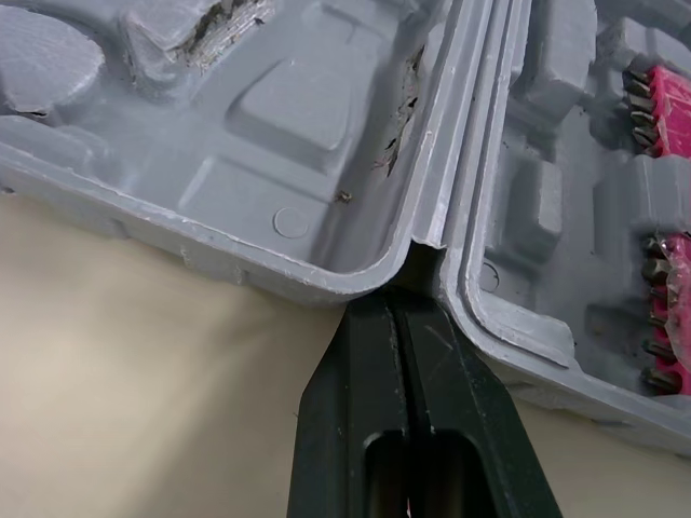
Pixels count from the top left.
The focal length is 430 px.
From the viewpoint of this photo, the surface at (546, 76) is 5.5 inches away.
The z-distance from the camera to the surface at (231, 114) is 4.5 inches.
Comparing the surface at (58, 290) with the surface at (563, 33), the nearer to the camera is the surface at (58, 290).
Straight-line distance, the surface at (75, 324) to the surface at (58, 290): 0.3 inches.
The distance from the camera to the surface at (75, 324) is 3.5 inches.
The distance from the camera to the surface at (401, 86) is 5.1 inches.
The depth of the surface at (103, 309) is 3.6 inches.
